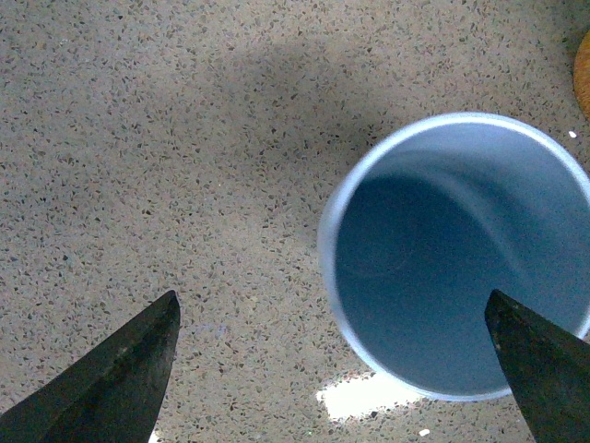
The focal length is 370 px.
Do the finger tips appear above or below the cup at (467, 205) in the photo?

Below.

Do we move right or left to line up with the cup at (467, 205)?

Right.

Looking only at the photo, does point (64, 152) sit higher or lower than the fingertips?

Higher.

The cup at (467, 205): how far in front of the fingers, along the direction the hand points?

2.3 inches.

